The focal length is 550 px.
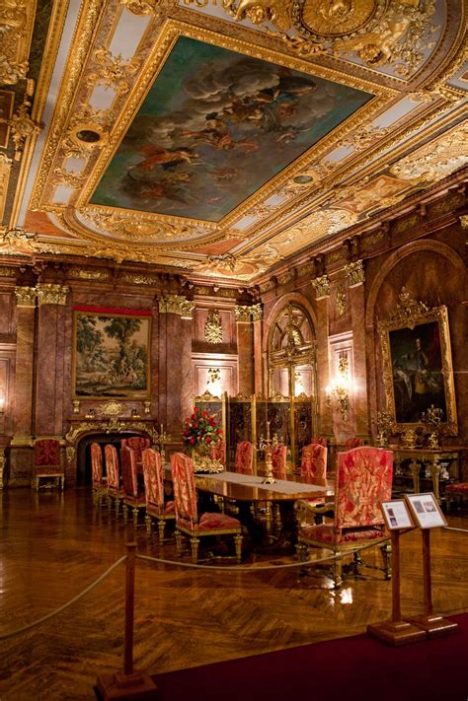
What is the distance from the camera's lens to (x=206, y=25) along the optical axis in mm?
5582

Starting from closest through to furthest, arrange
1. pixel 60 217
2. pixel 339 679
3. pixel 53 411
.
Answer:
pixel 339 679 → pixel 60 217 → pixel 53 411

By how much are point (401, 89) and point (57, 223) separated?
7.14 m

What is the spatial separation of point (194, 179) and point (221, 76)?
9.53ft

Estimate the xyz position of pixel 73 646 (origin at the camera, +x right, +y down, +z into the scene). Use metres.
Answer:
(-1.02, 1.88, 3.52)

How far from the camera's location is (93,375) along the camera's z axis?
13625mm

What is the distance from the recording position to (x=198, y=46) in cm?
588

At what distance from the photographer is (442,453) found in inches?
344

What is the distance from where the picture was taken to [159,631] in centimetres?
372

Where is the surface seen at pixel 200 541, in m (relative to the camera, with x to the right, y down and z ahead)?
(-0.40, 2.30, 6.66)

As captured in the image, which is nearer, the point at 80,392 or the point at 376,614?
the point at 376,614

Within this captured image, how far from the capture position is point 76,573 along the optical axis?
5211 mm

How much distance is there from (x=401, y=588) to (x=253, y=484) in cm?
218

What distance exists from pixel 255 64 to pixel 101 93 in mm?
1904

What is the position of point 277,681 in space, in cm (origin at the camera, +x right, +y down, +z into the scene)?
(23, 172, 287)

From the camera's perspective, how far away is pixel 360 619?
3.88 m

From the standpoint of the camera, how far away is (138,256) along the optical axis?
13531mm

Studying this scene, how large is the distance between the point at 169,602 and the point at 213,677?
1457 millimetres

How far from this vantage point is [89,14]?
5.38 metres

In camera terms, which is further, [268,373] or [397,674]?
[268,373]

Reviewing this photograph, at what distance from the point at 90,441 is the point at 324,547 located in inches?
388

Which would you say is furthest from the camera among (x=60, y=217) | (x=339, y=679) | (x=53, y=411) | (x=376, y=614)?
(x=53, y=411)
